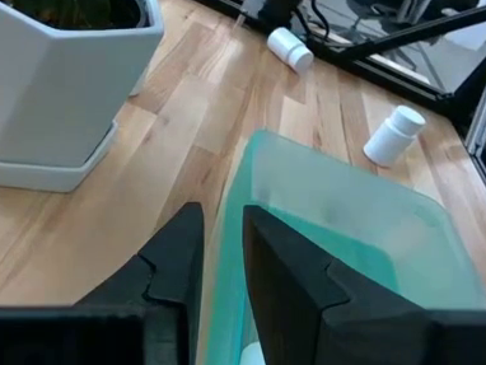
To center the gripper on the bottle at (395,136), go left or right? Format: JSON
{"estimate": "right"}
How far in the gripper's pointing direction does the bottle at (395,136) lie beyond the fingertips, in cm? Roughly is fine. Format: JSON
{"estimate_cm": 37}
